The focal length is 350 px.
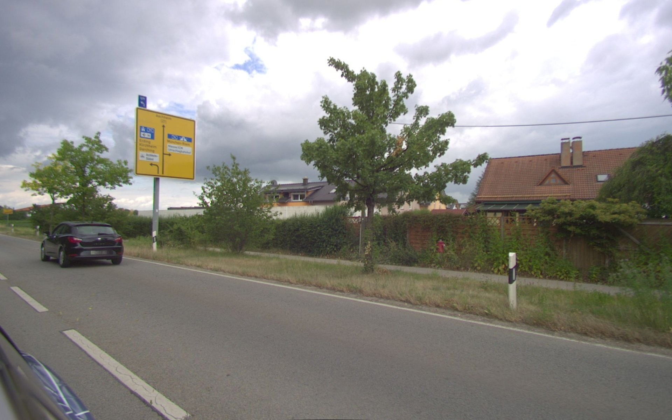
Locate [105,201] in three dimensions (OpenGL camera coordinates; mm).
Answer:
(-14886, 483, -23043)

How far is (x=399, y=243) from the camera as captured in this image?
15.1 m

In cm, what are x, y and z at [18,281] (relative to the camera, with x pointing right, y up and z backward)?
(-729, -165, -815)

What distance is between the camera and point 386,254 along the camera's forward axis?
1534 cm

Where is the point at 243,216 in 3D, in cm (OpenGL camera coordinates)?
(-368, -32, -1476)

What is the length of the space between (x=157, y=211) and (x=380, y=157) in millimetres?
27203

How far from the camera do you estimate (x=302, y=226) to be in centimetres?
1797

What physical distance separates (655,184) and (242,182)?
47.3 feet

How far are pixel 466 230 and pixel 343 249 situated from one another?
221 inches

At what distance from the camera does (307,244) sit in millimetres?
17900

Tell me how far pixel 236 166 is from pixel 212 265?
4.08m

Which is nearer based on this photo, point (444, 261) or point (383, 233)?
point (444, 261)

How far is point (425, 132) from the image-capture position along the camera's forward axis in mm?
10122

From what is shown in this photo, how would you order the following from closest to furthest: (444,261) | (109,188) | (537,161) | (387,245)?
1. (444,261)
2. (387,245)
3. (109,188)
4. (537,161)

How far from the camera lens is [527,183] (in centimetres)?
2961

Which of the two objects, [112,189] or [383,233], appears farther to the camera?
[112,189]

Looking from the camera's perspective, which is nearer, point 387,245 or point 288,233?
point 387,245

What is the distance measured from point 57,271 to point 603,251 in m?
16.3

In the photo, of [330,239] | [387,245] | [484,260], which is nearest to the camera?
[484,260]

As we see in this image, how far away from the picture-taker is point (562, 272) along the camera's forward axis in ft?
35.8

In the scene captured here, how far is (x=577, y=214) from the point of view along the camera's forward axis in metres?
11.0

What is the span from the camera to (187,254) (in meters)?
14.1

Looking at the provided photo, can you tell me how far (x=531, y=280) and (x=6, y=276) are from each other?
47.4ft
